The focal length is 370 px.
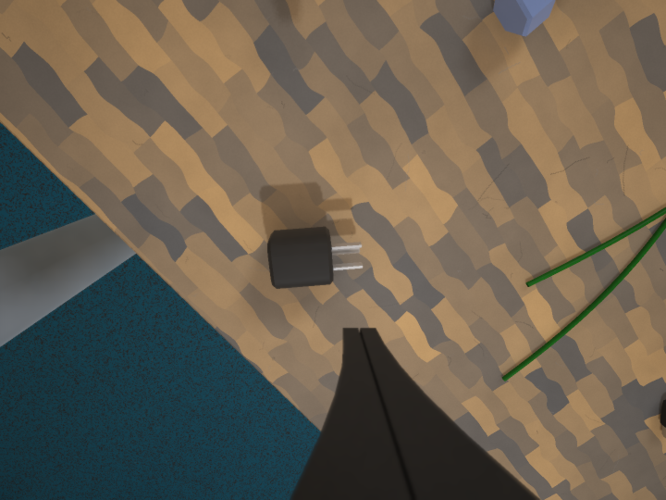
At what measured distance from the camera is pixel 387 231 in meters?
0.24

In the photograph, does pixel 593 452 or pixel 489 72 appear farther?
pixel 593 452

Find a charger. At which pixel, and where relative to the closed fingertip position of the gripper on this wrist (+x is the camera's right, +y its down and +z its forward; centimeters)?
[306,257], offset (-2.2, -2.6, 8.7)

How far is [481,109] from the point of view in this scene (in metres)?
0.22

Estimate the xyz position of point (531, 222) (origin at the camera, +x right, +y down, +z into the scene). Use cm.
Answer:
(12.9, -1.8, 24.1)

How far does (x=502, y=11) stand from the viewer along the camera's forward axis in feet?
0.64

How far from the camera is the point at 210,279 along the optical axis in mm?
240

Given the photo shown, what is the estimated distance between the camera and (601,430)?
0.30 m

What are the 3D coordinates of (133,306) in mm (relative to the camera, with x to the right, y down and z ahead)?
(-564, 161, 1048)

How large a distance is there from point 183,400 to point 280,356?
1062mm

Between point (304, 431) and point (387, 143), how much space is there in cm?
119.7

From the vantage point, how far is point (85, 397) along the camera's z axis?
1.13 metres

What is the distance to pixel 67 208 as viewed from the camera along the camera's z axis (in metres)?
0.96

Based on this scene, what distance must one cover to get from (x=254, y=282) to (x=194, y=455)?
1.24 m

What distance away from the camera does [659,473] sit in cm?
31.5

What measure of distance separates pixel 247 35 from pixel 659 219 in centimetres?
28.3

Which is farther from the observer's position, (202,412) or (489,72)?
(202,412)

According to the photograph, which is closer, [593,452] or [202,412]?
[593,452]
